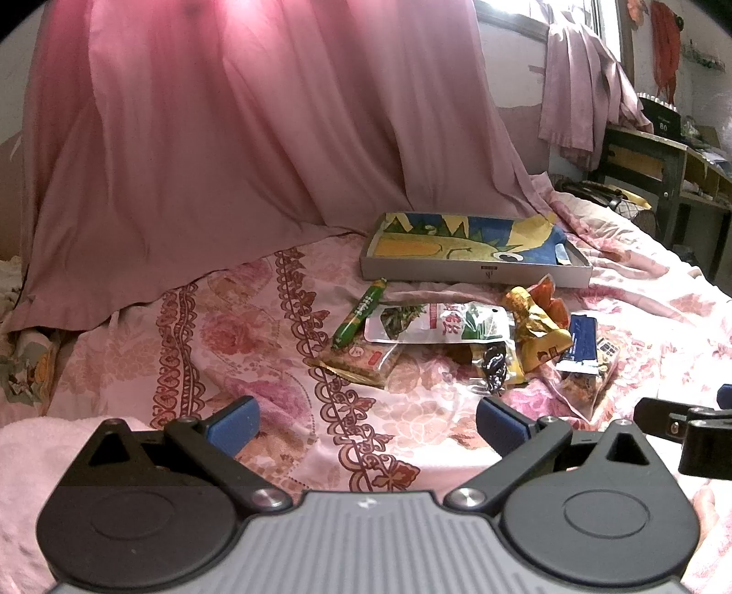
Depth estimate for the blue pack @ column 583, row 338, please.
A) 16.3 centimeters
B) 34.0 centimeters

B

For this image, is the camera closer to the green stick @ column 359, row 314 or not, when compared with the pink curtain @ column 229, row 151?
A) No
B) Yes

B

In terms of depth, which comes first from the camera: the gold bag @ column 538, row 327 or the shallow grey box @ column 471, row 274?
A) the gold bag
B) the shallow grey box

A

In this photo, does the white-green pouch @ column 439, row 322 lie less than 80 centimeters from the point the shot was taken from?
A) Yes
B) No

A

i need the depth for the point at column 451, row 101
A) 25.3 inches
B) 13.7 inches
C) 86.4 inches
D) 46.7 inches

A

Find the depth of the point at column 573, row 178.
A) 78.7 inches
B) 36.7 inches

B

